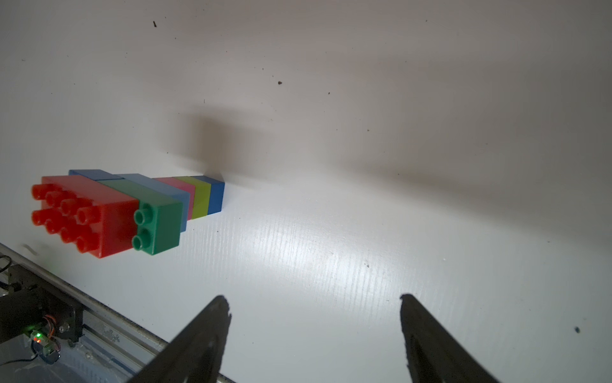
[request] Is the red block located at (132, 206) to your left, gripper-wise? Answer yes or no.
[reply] Yes.
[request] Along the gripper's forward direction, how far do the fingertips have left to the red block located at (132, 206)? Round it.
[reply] 6 cm.
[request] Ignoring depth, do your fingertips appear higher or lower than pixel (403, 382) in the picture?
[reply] Higher.
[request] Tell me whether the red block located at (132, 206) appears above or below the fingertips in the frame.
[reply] Above.
